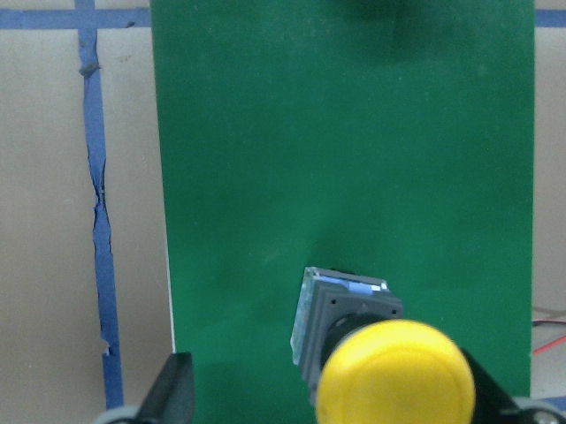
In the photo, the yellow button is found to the right of the gripper.
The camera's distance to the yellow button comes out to 103 mm.
